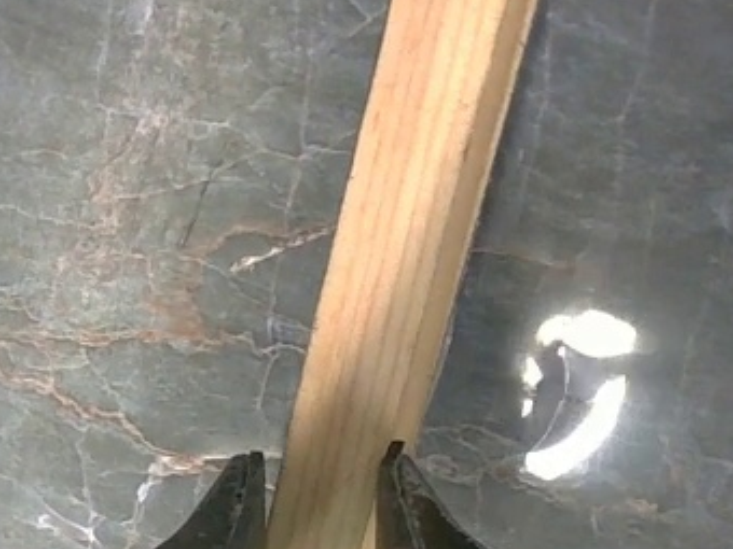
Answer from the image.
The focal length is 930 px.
> Camera-wise, pixel x=587, y=507 or pixel x=462, y=132, which is closer?
pixel x=462, y=132
> camera to pixel x=693, y=229 distance pls
Give it in millimetres. A rough figure will do.
151
> Could you work out the distance between pixel x=458, y=181 and pixel x=425, y=52? Give it in millimetres. A rough figure will do.
18
> I need to know: is pixel x=602, y=293 nearer the camera than pixel x=425, y=52 is? (yes/no)
no
> Determine the distance from pixel x=602, y=293 to pixel x=367, y=468. Give it in millimetres. A rough figure will do.
49
> How far does pixel x=458, y=181 lie from the point of view of this shot? Give it in millimetres. A rough figure will do.
133
> Depth of pixel x=367, y=468 from the viewer? Give it in millimetres. A rough figure will do.
139
